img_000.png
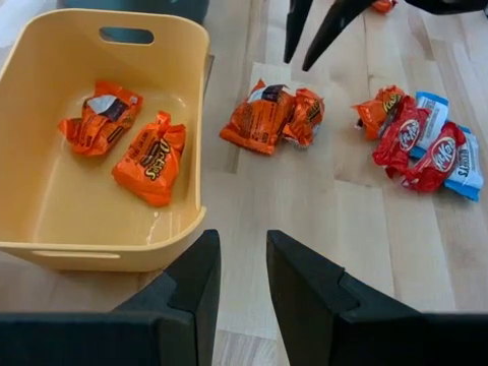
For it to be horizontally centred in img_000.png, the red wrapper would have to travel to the left.
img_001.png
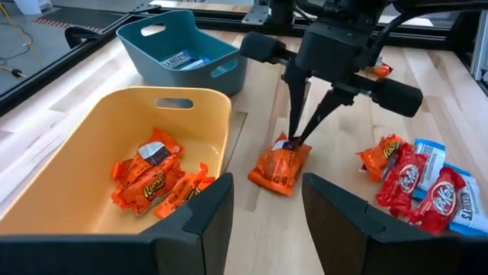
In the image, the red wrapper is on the right.
